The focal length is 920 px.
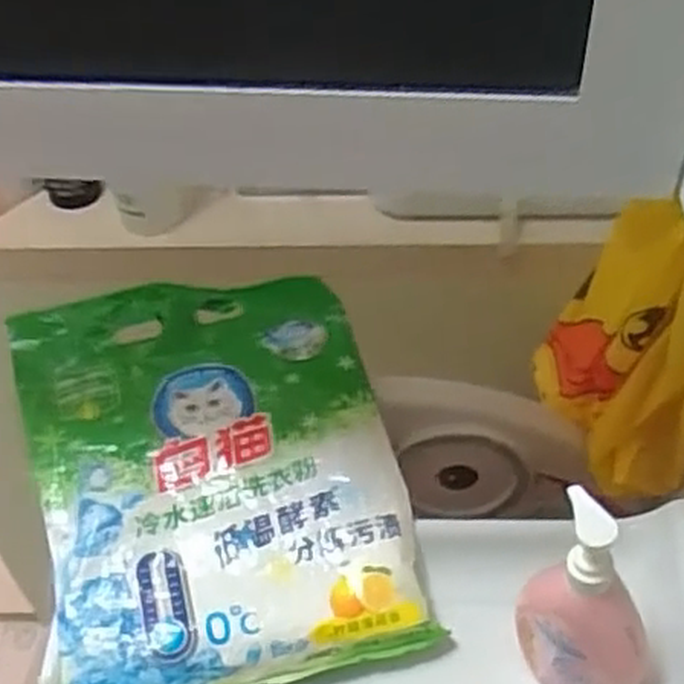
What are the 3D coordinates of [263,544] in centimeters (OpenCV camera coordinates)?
(-5.5, 14.4, 64.1)

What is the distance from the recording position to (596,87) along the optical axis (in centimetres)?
40.6

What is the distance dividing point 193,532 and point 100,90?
0.329m

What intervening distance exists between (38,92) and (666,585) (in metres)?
0.510

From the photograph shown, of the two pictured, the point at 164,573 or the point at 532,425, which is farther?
the point at 532,425

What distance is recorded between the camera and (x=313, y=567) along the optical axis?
0.632m

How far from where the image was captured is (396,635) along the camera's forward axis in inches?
24.46

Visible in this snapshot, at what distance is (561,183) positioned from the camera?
0.446 m

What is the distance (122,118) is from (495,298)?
55.2cm

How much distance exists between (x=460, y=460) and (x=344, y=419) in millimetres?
143

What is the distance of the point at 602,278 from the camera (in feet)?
2.386

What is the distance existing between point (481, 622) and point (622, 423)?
0.206 m

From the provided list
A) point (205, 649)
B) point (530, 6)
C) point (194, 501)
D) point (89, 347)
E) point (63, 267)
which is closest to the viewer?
point (530, 6)

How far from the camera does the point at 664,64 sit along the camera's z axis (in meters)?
0.398

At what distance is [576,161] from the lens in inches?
17.04

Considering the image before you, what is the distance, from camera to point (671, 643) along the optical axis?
61.3 cm

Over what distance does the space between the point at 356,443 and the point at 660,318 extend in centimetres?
24.3

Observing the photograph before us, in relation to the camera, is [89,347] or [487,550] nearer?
[487,550]

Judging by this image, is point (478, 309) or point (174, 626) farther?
point (478, 309)

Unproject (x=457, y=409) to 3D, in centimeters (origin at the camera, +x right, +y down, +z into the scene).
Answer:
(9.5, 5.7, 74.4)

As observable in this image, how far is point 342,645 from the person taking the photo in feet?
2.009

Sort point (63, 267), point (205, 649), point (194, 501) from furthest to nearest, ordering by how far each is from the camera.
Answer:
point (63, 267) > point (194, 501) > point (205, 649)

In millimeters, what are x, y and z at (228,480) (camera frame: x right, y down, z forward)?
(-82, 102, 667)
